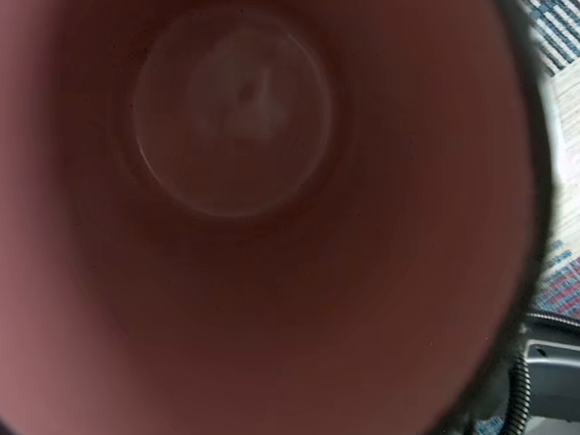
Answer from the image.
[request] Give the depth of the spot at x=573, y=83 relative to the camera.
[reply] Looks like 71.2 centimeters.
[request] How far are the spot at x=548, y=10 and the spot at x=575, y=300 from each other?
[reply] About 38.3 centimeters, straight-line.
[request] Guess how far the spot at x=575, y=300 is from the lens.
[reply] Roughly 74.2 centimeters from the viewpoint.
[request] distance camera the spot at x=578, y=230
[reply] Roughly 73.2 centimeters from the viewpoint.
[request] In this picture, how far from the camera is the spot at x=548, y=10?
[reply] I'd say 70.5 centimeters.
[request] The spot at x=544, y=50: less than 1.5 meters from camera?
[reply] yes
